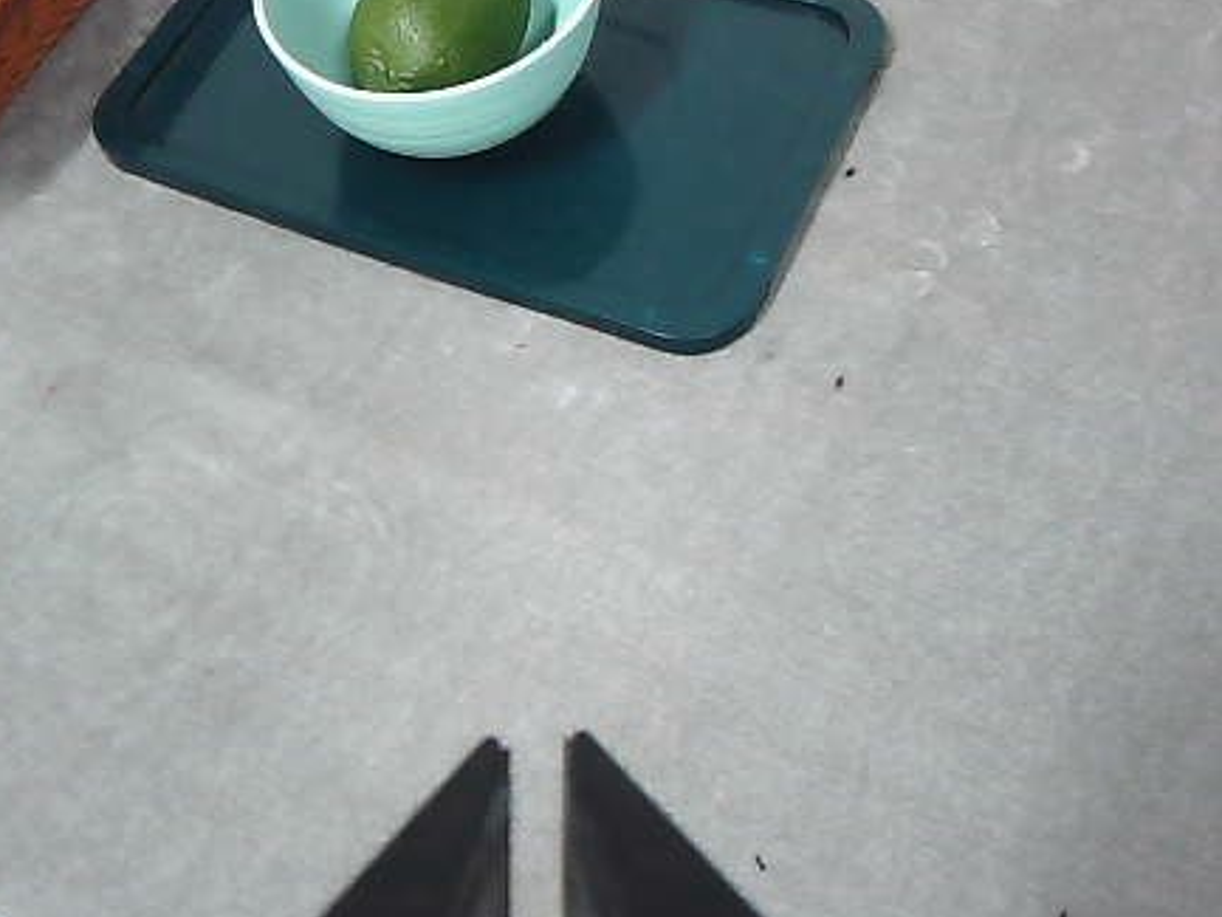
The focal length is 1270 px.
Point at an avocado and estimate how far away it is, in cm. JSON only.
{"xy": [441, 12], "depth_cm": 41.0}
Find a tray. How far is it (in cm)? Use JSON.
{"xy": [642, 215], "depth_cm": 43.6}
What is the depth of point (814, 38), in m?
0.46
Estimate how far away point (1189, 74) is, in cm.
43.8
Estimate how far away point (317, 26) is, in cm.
43.4
